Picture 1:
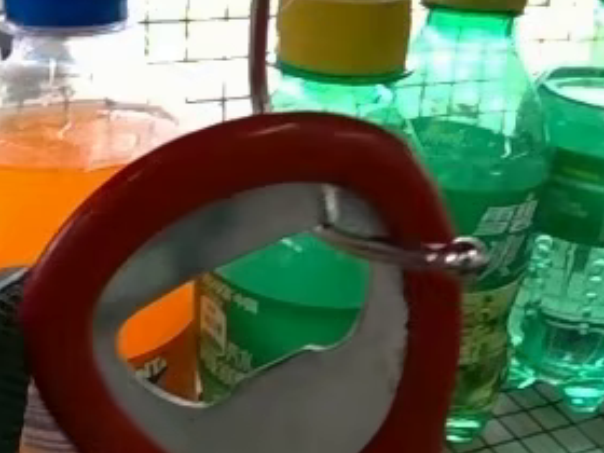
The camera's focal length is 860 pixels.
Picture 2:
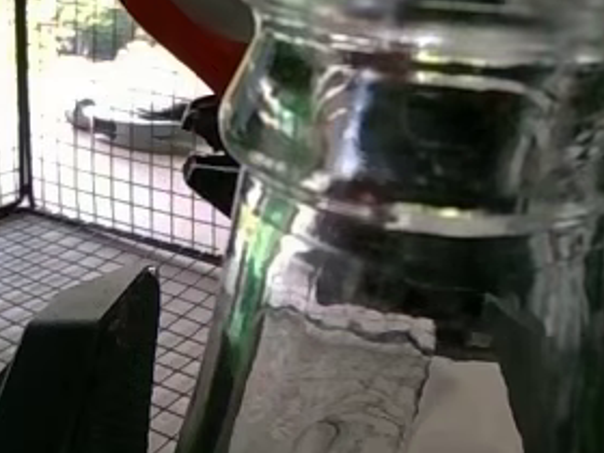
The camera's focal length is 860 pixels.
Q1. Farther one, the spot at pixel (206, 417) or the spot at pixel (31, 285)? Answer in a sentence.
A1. Of the spot at pixel (206, 417) and the spot at pixel (31, 285), the more distant from the viewpoint is the spot at pixel (31, 285).

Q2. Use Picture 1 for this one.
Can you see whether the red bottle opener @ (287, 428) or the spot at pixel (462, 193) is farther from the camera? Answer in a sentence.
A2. When the red bottle opener @ (287, 428) and the spot at pixel (462, 193) are compared by camera distance, the farther is the spot at pixel (462, 193).

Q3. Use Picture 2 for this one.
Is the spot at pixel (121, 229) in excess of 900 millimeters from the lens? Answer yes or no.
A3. No

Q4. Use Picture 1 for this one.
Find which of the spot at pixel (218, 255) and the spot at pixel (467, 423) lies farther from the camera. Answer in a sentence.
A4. Of the spot at pixel (218, 255) and the spot at pixel (467, 423), the camera is farther from the spot at pixel (467, 423).

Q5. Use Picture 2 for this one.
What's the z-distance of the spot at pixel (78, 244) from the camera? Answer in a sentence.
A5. The distance between the lens and the spot at pixel (78, 244) is 450 millimeters.

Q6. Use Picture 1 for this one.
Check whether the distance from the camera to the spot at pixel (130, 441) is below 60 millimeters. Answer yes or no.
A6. No

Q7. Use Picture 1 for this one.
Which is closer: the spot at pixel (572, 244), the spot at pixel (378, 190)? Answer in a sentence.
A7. Comparing the spot at pixel (572, 244) and the spot at pixel (378, 190), the smaller distance from the camera belongs to the spot at pixel (378, 190).

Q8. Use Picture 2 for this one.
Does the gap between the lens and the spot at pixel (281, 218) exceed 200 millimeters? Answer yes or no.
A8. No

